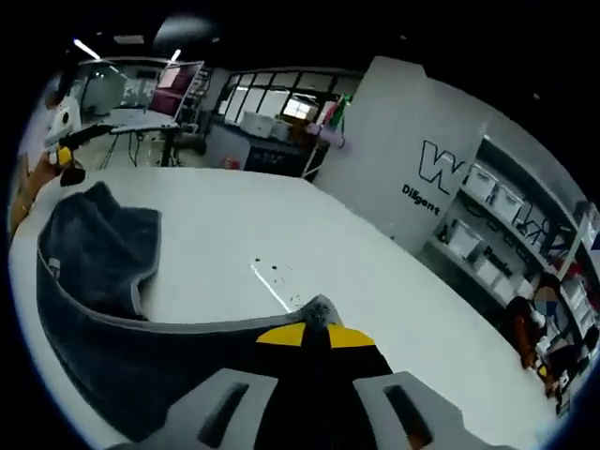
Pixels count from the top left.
I need to know which is nearer the camera, the surface at column 223, row 270 or the surface at column 443, row 259.
surface at column 223, row 270
I need to know which is nearer the camera, the surface at column 411, row 316 or the surface at column 407, row 101.
surface at column 411, row 316
I need to know which is nearer the camera, the surface at column 398, row 205 or the surface at column 471, row 188.
surface at column 471, row 188
Distance, the surface at column 223, row 270 to the surface at column 411, row 316 in feet? Digits only.
1.3
Tell me the distance from the camera to the surface at column 333, row 140. [feet] Digits only.
6.9
